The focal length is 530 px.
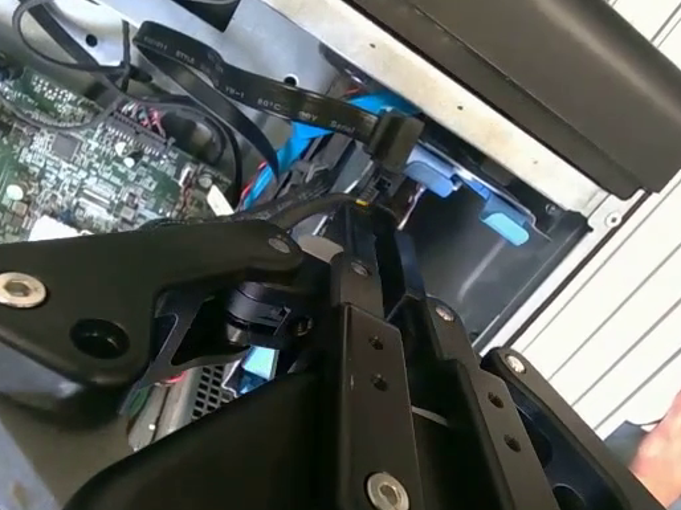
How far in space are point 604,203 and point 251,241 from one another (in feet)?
0.360

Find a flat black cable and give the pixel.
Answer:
(260, 94)

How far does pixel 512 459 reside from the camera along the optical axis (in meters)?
0.080

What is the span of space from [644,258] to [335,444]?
14.52 inches

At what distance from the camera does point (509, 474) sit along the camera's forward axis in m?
0.076

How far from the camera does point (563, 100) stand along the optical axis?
140 mm

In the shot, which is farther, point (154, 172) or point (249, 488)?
point (154, 172)

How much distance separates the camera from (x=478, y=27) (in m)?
0.130

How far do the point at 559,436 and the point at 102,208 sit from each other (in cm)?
27.4

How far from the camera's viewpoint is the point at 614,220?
15.9 centimetres

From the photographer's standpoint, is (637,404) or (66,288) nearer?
(66,288)

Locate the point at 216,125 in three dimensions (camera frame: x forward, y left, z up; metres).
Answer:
(0.285, 0.067, 0.070)

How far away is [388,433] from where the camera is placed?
0.247 feet

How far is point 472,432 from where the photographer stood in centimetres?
8.6

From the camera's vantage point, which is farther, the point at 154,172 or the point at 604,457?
the point at 154,172

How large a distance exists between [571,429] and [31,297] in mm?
97

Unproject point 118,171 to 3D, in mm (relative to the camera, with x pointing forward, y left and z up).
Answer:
(291, 122, 46)

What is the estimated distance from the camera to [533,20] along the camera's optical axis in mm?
131
